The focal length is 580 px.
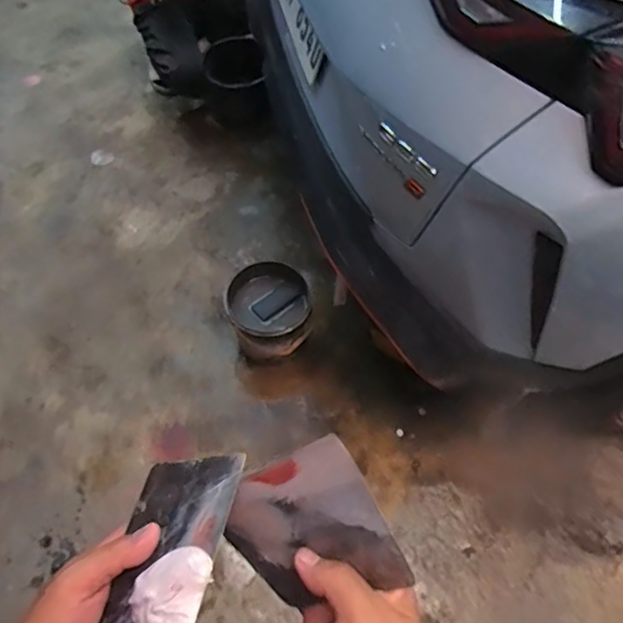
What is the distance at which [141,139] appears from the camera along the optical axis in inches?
90.87

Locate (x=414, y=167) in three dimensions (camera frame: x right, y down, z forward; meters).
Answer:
(0.168, -0.237, 0.970)

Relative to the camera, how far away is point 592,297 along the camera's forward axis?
953 millimetres

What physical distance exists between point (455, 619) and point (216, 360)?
931mm

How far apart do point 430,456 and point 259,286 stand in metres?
0.656

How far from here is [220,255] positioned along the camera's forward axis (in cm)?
196.8

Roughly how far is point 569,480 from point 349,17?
3.975ft

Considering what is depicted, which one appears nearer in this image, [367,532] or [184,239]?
[367,532]

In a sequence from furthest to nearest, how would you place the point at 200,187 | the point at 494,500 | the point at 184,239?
1. the point at 200,187
2. the point at 184,239
3. the point at 494,500

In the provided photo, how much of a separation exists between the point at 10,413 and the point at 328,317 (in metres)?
0.976

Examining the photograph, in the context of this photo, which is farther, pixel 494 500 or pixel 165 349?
pixel 165 349

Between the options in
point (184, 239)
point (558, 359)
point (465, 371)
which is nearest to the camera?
point (558, 359)

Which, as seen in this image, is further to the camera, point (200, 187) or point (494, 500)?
point (200, 187)

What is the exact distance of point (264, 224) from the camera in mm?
2108

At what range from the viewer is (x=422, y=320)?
1.279 m

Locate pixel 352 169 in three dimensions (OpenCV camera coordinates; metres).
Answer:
(0.086, -0.300, 1.232)

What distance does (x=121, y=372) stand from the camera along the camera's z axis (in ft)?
5.845

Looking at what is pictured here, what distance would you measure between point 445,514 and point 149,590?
4.328 feet

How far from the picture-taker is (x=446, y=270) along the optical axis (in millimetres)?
1069

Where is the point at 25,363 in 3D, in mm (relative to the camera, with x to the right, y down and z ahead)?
(-877, 160, 1715)

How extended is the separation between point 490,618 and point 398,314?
0.762 meters

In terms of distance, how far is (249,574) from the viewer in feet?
4.738

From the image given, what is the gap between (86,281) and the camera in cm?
190.1
